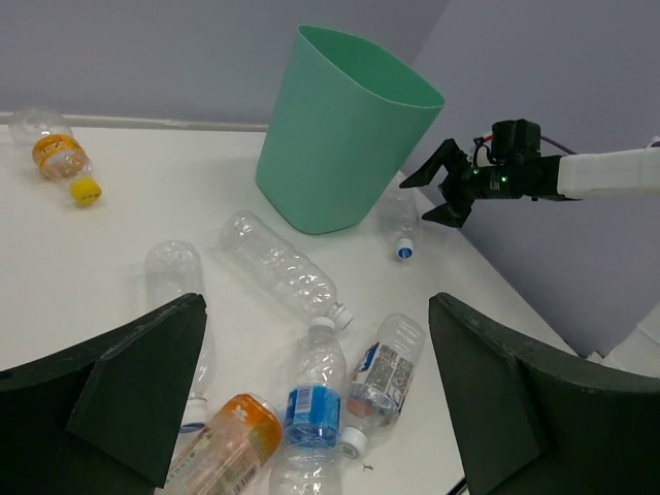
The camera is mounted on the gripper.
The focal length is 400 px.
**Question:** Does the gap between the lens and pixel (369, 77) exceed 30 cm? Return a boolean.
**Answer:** true

